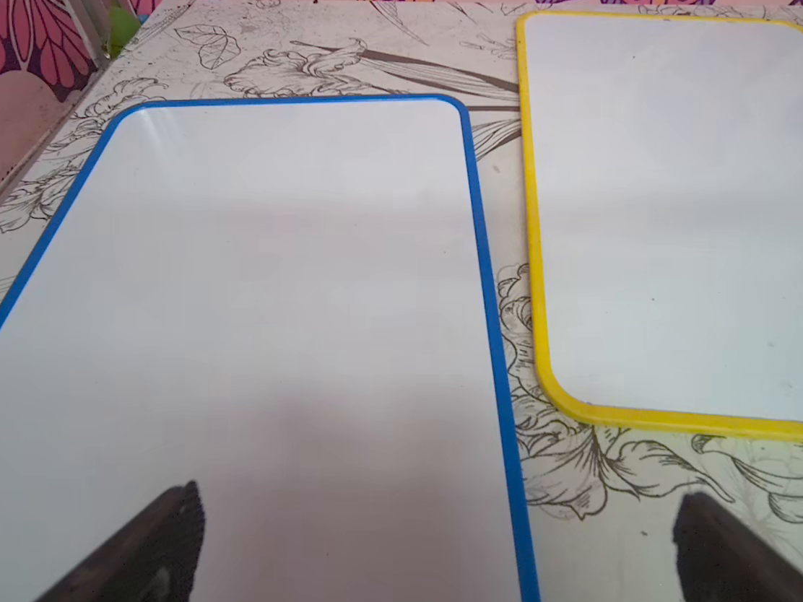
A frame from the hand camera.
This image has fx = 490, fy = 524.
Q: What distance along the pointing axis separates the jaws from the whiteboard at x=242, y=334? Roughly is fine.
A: ~0.10 m
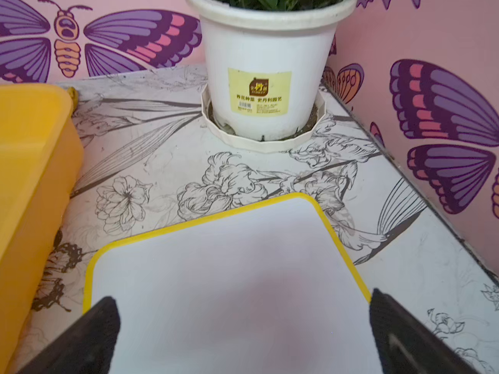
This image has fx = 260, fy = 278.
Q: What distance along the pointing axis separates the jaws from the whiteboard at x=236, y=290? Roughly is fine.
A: ~0.08 m
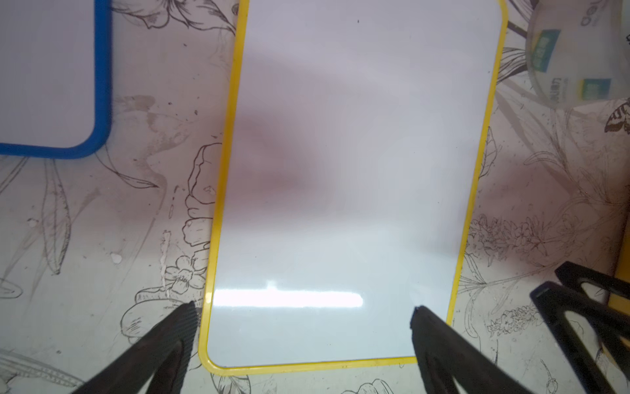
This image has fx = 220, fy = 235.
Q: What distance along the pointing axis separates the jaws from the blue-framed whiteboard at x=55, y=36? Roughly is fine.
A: ~0.08 m
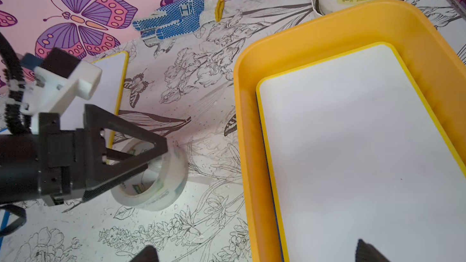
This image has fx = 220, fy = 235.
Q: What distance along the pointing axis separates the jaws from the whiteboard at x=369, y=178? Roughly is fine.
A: ~0.16 m
